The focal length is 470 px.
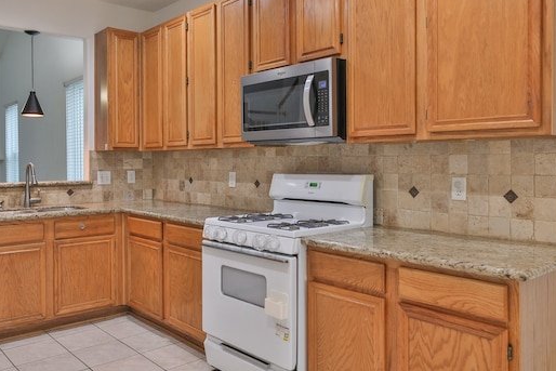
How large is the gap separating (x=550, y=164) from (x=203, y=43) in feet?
7.56

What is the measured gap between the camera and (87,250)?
3542mm

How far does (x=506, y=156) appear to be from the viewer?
2158mm

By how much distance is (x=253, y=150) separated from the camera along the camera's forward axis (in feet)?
11.4

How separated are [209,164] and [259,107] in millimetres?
1168

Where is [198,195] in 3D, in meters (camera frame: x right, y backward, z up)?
(-0.67, -3.97, -0.08)

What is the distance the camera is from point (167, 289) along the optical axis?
10.8ft

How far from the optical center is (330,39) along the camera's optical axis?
2.47 meters

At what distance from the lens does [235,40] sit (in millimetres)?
3051

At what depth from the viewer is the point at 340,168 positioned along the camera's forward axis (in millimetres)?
2850

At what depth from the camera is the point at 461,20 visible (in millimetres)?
1952

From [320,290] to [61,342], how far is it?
2.05 m

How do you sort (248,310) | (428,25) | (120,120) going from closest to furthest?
(428,25) < (248,310) < (120,120)

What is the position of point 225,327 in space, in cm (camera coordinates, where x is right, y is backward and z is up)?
(-29, -262, -78)

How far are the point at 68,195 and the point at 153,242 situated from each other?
43.7 inches

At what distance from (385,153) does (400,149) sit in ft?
0.32

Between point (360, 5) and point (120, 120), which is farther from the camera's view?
point (120, 120)

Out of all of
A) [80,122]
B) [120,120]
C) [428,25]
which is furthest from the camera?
[80,122]

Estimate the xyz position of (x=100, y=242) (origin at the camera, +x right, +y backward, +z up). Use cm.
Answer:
(-138, -361, -44)

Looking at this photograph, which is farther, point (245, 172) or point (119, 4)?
point (119, 4)

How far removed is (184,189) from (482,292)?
291cm

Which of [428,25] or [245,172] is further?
[245,172]

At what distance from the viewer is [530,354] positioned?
1.67 metres
